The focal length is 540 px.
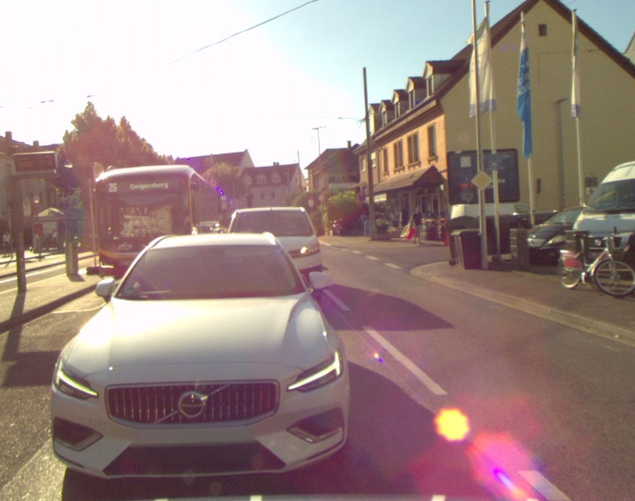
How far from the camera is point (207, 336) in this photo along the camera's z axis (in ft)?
11.7

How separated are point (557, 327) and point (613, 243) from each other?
221 cm

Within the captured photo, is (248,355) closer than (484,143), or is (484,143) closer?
(248,355)

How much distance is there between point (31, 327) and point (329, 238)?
96.1 ft

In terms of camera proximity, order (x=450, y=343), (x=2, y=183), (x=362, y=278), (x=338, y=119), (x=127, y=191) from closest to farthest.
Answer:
1. (x=450, y=343)
2. (x=127, y=191)
3. (x=362, y=278)
4. (x=338, y=119)
5. (x=2, y=183)

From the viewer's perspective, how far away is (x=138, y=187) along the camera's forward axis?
13.7 m

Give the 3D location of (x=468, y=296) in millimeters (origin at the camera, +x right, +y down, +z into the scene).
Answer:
(3027, 948, 11717)

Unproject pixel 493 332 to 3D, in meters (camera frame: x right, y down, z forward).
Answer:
(2.46, 1.17, 8.22)

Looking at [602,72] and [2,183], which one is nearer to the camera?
[602,72]

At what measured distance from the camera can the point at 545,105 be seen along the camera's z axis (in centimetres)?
3023

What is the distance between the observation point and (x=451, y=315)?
9.58 m

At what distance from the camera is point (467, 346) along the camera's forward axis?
7.30 m

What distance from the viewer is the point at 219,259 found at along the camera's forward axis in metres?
4.80

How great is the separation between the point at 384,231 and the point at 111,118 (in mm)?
35474

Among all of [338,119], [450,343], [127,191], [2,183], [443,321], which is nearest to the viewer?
[450,343]

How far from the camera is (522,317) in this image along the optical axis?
30.7 ft

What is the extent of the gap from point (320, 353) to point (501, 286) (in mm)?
9516

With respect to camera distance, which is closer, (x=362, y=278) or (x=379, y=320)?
(x=379, y=320)

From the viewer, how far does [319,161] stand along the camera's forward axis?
79147mm

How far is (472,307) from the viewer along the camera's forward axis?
1033 centimetres

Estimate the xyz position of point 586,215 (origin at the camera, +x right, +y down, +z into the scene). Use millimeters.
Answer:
(5860, -819, 12792)

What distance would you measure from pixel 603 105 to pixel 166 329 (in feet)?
107

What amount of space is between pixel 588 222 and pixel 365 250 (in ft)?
44.3
